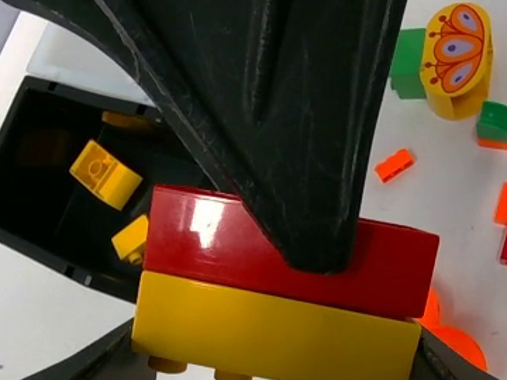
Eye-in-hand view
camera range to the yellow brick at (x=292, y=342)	5 inches
